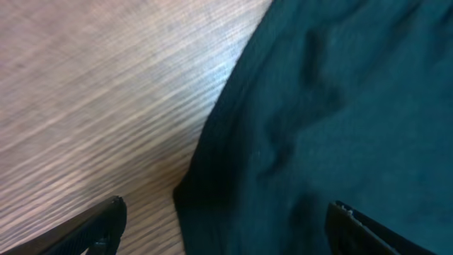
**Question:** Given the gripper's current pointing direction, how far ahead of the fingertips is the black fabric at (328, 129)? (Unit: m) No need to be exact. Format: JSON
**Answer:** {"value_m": 0.05}

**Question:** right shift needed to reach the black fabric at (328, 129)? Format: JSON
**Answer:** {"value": true}

